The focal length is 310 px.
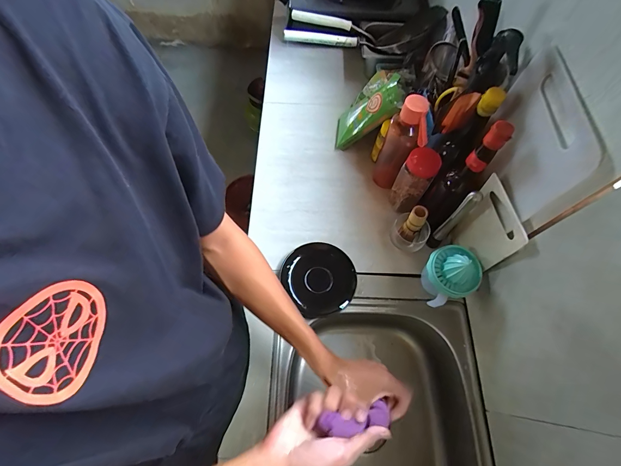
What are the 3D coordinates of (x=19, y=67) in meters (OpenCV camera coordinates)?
(-0.165, -0.094, 0.174)

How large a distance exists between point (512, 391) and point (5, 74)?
27.14 inches

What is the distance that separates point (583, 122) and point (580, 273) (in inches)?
7.46

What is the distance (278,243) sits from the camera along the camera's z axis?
27.40 inches

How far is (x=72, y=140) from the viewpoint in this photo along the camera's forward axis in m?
0.201

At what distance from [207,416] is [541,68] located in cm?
70.6

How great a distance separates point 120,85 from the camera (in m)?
0.218

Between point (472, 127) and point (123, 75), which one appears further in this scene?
point (472, 127)

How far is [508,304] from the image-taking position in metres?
0.526

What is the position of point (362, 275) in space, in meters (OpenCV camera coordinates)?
(0.112, 0.091, 0.658)

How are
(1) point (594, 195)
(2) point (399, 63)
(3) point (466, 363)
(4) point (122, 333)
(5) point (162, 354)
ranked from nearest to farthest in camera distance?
(4) point (122, 333) → (5) point (162, 354) → (1) point (594, 195) → (3) point (466, 363) → (2) point (399, 63)

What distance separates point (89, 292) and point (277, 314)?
26.0 cm

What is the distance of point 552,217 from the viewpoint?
1.443ft

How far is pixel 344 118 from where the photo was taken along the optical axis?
833 millimetres

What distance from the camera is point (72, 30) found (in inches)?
7.52

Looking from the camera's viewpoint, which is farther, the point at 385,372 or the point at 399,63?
the point at 399,63

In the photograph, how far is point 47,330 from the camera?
19.3 centimetres

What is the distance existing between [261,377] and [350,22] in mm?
900

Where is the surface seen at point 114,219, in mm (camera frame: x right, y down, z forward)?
(-148, -10, 231)

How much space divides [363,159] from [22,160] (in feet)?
2.315

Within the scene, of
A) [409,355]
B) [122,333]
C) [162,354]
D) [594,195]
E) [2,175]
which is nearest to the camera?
[2,175]

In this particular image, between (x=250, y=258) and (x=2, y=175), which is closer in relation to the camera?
(x=2, y=175)

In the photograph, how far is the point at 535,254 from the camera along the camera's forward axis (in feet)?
1.528
